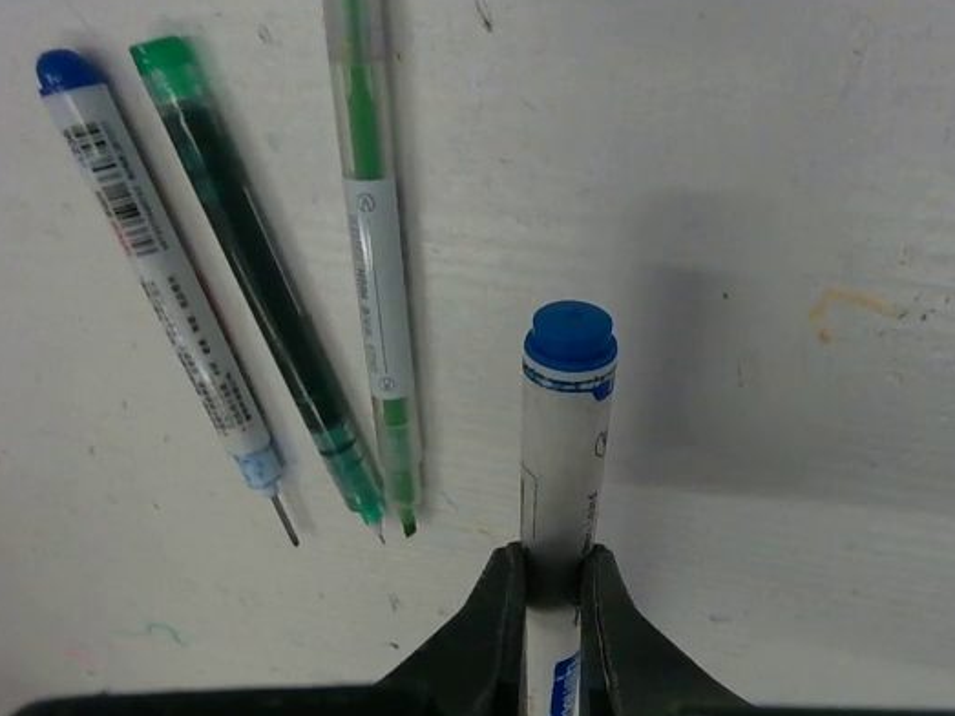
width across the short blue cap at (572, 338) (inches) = 0.5
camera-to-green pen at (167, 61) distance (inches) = 5.2
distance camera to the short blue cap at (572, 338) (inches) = 4.2
